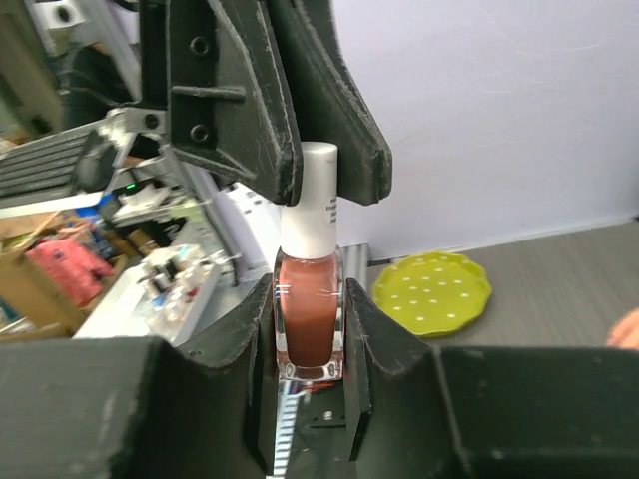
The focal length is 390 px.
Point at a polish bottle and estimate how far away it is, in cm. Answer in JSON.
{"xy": [310, 324], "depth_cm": 10.6}
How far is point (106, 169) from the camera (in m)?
0.618
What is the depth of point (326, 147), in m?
0.102
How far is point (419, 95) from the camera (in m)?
0.655
